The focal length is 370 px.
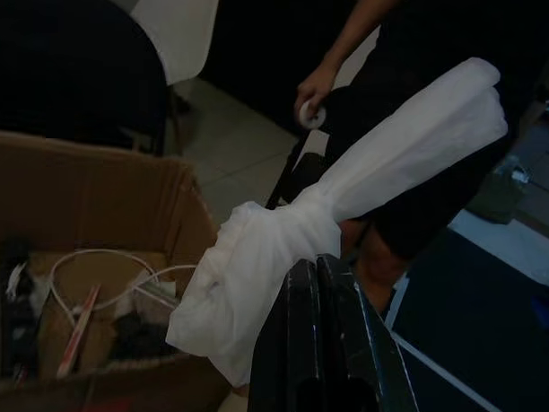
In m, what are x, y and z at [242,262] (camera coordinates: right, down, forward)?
(-0.010, 0.018, 0.115)

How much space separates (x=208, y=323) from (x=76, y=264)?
1.361 ft

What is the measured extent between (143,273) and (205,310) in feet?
1.29

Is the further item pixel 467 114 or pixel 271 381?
pixel 467 114

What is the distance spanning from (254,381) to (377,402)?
24 millimetres

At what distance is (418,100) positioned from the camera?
0.12 metres

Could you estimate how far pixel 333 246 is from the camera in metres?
0.12

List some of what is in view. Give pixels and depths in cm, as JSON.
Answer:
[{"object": "box", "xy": [97, 193], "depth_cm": 44.7}, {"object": "white bag", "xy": [347, 193], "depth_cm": 12.0}]

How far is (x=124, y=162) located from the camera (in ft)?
1.43

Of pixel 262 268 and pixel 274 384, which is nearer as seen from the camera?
pixel 274 384

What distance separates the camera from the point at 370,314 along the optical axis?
76mm

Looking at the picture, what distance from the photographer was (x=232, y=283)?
0.11 m

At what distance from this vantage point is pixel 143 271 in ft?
1.60

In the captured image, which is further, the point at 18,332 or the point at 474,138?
the point at 18,332

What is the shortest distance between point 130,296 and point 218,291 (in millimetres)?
358

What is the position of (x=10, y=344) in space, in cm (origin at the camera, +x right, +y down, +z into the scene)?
(-25.3, 13.3, 35.0)

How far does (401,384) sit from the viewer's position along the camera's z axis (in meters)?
0.07

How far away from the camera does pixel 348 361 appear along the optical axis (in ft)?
0.21
